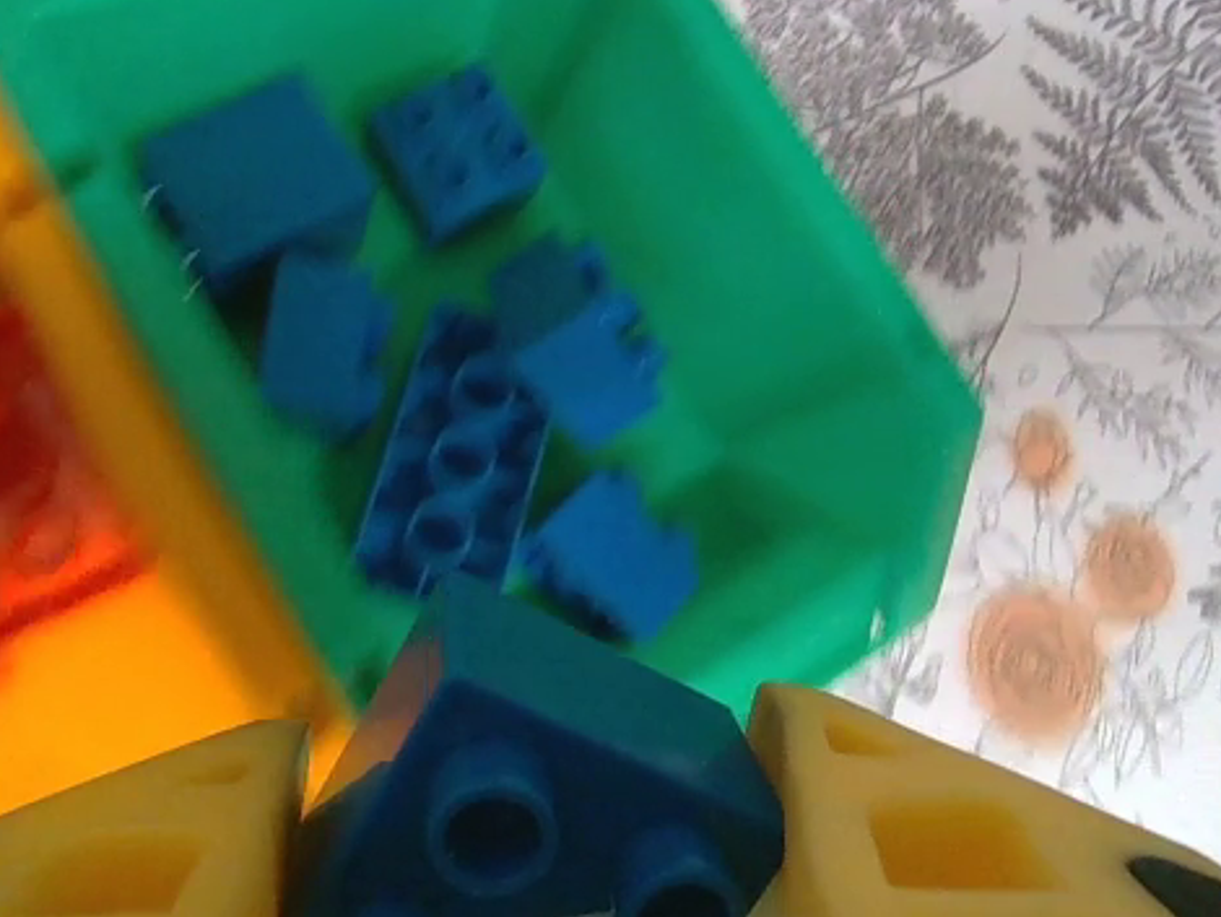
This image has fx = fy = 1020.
### The blue brick at (466, 159): how wide? Tell me briefly.
Roughly 3.1 centimeters.

